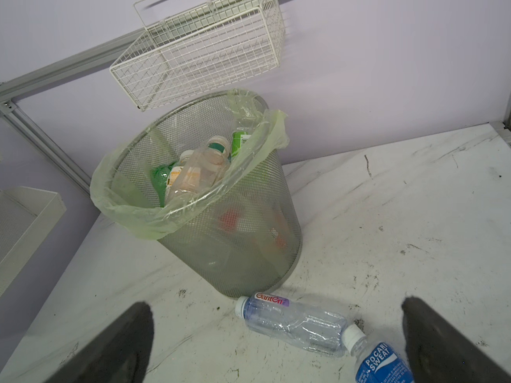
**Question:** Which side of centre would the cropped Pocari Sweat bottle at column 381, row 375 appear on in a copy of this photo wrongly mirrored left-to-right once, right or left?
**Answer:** left

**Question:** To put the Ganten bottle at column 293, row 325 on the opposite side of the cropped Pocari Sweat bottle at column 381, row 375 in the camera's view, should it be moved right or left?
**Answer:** right

